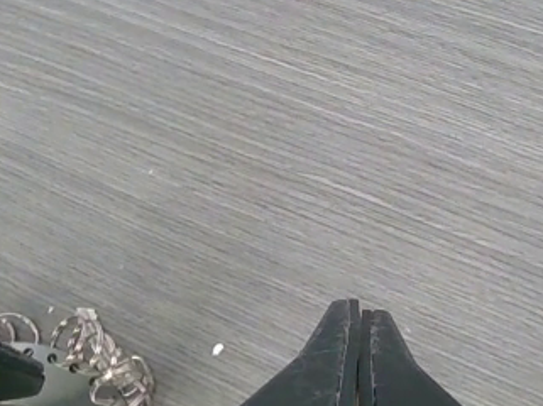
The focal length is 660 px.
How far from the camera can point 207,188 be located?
1.057ft

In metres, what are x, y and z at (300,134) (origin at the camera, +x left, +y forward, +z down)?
(-0.015, 0.325, -0.033)

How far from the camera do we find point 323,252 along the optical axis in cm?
29.7

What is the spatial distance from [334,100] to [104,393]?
0.171m

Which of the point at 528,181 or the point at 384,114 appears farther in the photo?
the point at 384,114

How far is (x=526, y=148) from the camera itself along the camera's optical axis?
0.981 ft

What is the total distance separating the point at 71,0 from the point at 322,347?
0.328 m

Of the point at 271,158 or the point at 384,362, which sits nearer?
the point at 384,362

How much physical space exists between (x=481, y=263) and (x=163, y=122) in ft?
0.558

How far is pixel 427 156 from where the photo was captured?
1.008 feet

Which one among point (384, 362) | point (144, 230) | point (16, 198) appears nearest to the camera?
point (384, 362)

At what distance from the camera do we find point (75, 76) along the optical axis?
366 millimetres

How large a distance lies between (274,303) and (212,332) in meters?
0.030

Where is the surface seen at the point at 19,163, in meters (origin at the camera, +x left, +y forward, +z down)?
(0.122, 0.349, -0.019)

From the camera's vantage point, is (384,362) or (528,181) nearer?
(384,362)

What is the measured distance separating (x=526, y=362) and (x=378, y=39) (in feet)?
0.584

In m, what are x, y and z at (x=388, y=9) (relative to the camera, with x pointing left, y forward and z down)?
(-0.062, 0.348, -0.101)

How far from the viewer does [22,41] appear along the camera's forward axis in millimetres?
383

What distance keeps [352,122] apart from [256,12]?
87 millimetres

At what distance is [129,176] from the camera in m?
0.333

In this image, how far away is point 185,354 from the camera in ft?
0.948

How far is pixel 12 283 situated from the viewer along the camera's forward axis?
32.0cm

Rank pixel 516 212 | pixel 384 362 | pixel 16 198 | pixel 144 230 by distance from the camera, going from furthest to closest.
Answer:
pixel 16 198, pixel 144 230, pixel 516 212, pixel 384 362
